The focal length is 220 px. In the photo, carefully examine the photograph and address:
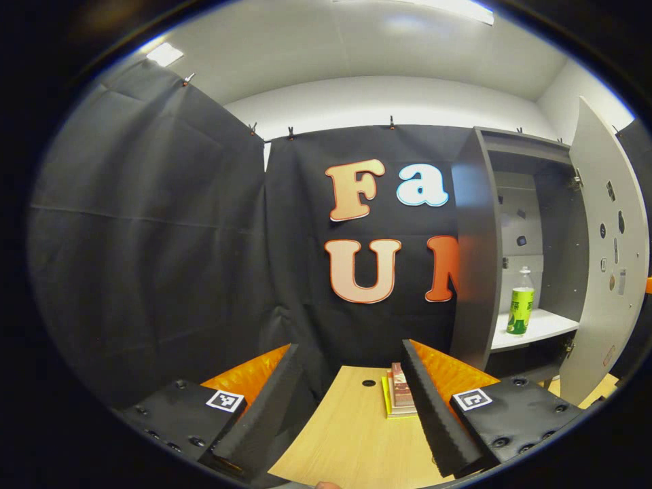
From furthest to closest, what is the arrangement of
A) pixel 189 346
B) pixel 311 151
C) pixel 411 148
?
pixel 311 151 → pixel 411 148 → pixel 189 346

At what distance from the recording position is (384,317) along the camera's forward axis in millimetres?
882

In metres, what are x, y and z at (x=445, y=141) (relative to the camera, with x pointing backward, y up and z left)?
(-0.898, 0.626, -0.609)

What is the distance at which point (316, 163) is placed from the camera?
1.083 meters

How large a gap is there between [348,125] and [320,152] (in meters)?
0.278

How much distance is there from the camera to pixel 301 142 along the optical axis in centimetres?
112.3

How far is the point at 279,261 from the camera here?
1.025 m

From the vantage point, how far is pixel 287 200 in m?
1.069

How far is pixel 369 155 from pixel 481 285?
34.00 inches

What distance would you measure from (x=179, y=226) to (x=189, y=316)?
1.026ft

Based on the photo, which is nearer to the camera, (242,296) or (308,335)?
(242,296)

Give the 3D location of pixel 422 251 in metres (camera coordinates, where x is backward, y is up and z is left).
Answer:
(-0.847, -0.034, -0.405)

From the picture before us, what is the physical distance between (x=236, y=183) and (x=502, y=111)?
6.589 feet

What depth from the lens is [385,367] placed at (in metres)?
0.858

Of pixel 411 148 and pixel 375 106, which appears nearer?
pixel 411 148

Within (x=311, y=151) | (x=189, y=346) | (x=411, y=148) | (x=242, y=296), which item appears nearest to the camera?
(x=189, y=346)

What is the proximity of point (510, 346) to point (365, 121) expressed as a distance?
135.8 cm

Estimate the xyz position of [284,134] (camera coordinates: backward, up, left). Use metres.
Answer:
(-1.174, 0.774, 0.277)

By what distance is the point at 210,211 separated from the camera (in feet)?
2.344

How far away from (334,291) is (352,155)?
0.775 meters

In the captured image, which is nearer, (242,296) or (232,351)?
(232,351)

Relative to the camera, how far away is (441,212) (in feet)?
2.775

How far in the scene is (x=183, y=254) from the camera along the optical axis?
1.884 ft
